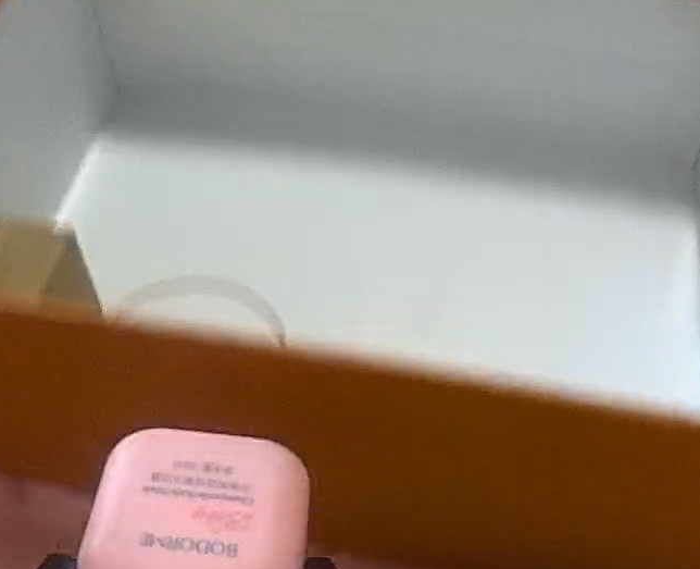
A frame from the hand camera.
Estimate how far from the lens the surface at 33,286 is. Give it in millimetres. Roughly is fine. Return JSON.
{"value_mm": 258}

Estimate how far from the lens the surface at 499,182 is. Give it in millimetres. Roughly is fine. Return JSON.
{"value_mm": 366}

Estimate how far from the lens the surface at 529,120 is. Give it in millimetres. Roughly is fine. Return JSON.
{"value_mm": 375}

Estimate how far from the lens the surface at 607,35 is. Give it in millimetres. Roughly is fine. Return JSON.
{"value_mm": 329}

